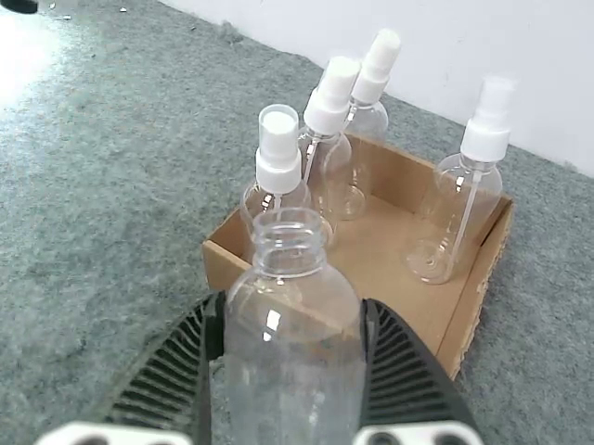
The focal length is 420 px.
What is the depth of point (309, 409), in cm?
12.2
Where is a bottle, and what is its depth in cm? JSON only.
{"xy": [293, 348], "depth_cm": 11.8}
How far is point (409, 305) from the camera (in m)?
0.317
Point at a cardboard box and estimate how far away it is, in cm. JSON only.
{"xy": [442, 312], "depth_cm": 31.5}
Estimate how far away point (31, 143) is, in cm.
35.7
